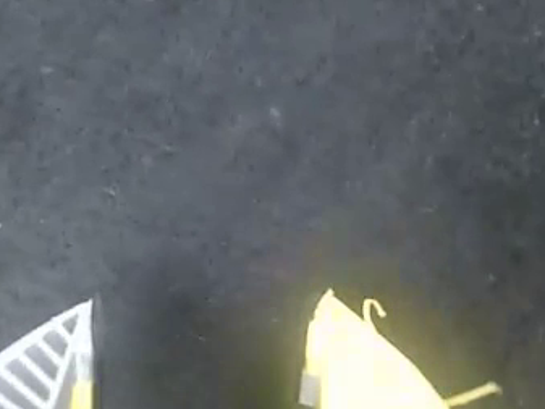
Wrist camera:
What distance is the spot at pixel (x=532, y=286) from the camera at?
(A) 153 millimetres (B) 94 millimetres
(A) 153 millimetres
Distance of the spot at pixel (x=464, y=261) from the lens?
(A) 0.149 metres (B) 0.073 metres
(A) 0.149 metres
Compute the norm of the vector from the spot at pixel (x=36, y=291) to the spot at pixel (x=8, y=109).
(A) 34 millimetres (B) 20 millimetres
(A) 34 millimetres
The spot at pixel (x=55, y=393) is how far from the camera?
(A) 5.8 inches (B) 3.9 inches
(B) 3.9 inches
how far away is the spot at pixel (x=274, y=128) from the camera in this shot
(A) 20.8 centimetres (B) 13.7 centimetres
(B) 13.7 centimetres
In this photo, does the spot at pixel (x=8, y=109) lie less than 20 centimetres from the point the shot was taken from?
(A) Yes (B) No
(A) Yes
